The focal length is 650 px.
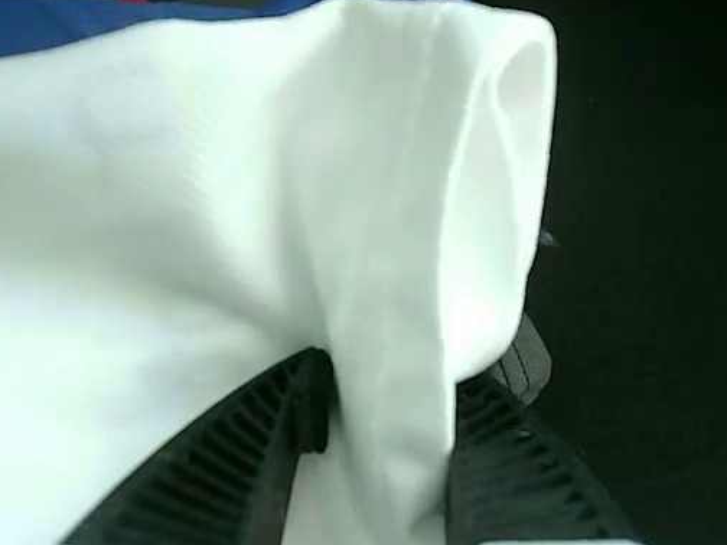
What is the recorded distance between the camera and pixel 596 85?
0.254 metres

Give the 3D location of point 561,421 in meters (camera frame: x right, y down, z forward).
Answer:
(0.070, 0.053, 0.237)

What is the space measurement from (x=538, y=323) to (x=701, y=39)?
140 millimetres

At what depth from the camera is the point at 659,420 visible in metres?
0.247

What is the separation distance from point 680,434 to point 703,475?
0.058ft

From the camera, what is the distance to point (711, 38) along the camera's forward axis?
0.888 ft

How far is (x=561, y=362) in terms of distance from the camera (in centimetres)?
23.8

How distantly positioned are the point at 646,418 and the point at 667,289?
49 millimetres

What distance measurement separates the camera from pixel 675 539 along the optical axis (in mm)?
244

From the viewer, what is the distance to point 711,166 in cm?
26.5

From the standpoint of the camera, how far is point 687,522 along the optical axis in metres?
0.246

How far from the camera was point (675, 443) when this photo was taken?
0.247 meters

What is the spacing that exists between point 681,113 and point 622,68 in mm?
30

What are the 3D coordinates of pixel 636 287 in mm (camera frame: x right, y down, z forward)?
(102, 6, 249)

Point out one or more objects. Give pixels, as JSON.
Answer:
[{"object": "white shirt", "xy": [183, 212]}, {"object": "blue shirt", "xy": [39, 26]}]
